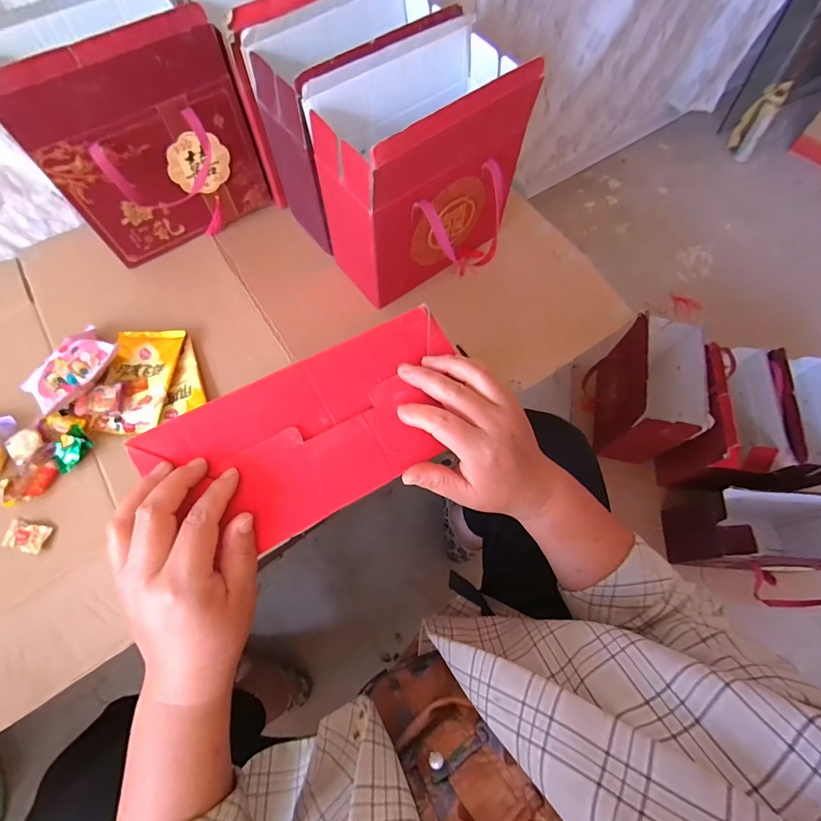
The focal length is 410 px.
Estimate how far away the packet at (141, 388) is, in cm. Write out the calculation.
Edges: (152, 331), (118, 435)
Real span ≈ 15.1 cm
Span in the image = sqrt((152 - 118)^2 + (435 - 331)^2) = 109 px
Distance from the camera = focal length * real span / span in the image = 410 * 15.1 / 109 = 56.8 cm
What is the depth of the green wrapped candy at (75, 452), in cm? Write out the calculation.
Edges: (55, 462), (87, 434)
Real span ≈ 5.5 cm
Span in the image = sqrt((87 - 55)^2 + (462 - 434)^2) = 43 px
Distance from the camera = focal length * real span / span in the image = 410 * 5.5 / 43 = 52.4 cm
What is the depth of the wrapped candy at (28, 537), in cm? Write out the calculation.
Edges: (7, 528), (49, 541)
Real span ≈ 5.3 cm
Span in the image = sqrt((49 - 7)^2 + (541 - 528)^2) = 44 px
Distance from the camera = focal length * real span / span in the image = 410 * 5.3 / 44 = 49.4 cm
